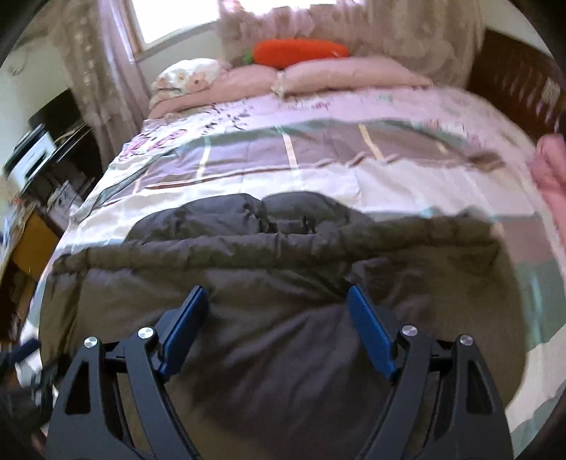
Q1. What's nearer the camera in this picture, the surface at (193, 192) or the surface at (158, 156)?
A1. That would be the surface at (193, 192).

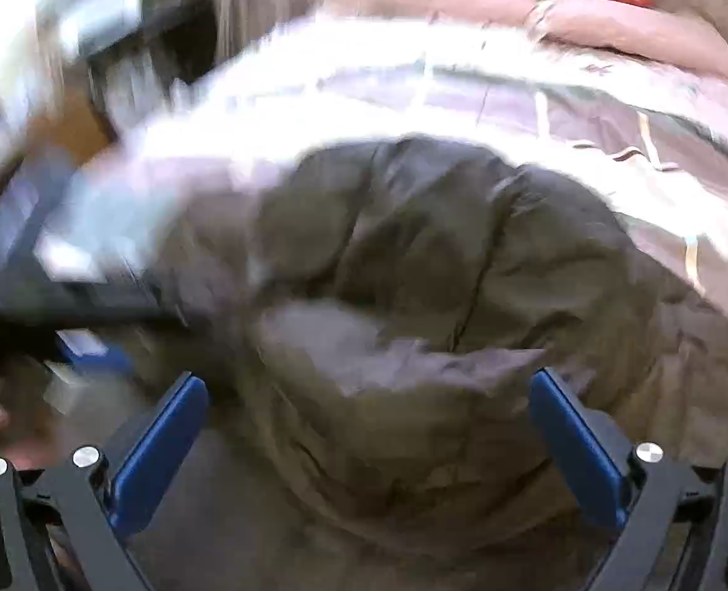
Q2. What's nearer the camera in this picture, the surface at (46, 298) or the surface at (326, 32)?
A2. That would be the surface at (46, 298).

